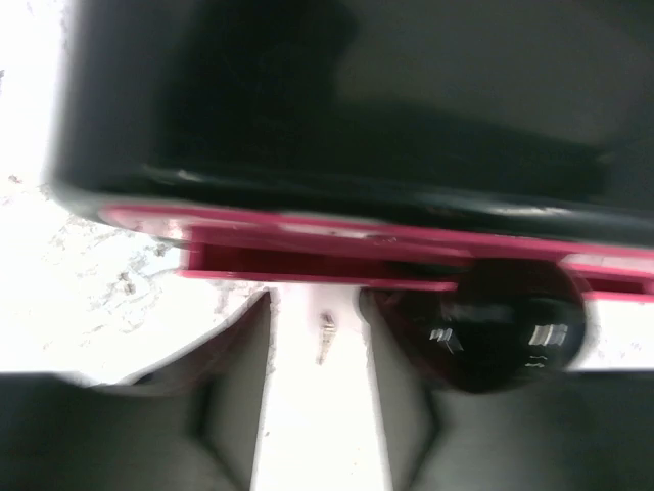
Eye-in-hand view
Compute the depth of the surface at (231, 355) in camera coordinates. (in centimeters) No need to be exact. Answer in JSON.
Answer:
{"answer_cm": 9}
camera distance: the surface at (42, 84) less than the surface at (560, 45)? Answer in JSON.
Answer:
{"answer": false}
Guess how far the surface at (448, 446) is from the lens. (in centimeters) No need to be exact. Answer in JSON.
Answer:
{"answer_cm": 6}
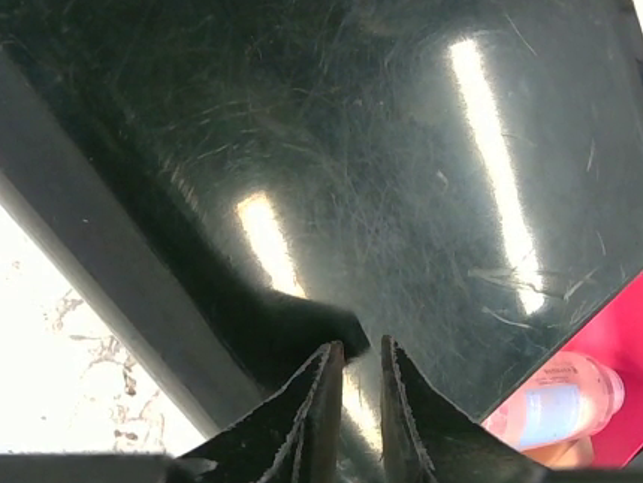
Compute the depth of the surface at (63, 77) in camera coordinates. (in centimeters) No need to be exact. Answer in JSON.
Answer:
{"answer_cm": 13}
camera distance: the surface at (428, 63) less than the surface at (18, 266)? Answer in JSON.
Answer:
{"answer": true}
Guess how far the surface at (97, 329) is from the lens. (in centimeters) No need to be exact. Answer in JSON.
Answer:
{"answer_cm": 31}
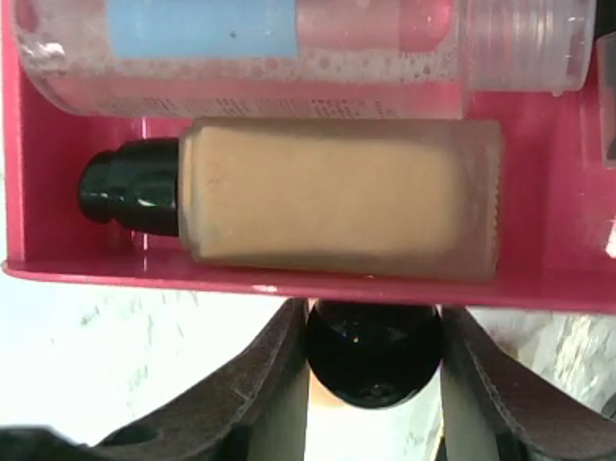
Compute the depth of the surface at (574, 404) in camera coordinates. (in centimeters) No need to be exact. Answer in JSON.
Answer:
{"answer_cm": 8}
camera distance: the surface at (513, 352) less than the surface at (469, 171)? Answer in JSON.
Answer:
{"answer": false}
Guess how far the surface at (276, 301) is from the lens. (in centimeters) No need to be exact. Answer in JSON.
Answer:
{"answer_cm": 30}
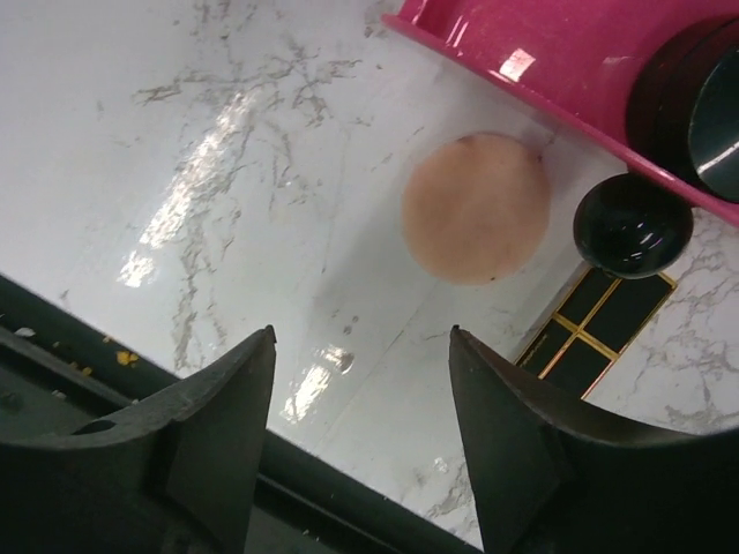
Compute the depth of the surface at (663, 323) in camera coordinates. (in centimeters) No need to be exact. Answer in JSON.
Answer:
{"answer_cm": 20}
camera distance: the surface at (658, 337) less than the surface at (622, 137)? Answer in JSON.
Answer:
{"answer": false}
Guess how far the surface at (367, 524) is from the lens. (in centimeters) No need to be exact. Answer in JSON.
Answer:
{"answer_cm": 22}
